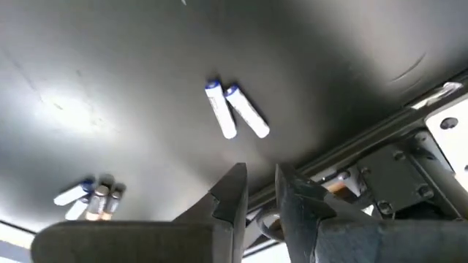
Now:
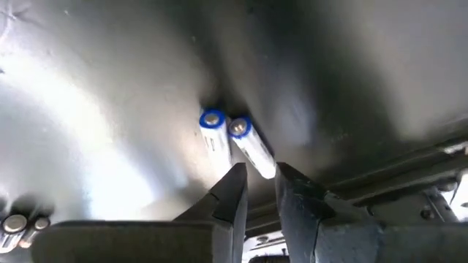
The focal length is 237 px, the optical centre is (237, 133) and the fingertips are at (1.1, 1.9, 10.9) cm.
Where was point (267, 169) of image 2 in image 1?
[259, 127]
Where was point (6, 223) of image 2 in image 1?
[97, 190]
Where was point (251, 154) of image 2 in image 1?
[244, 112]
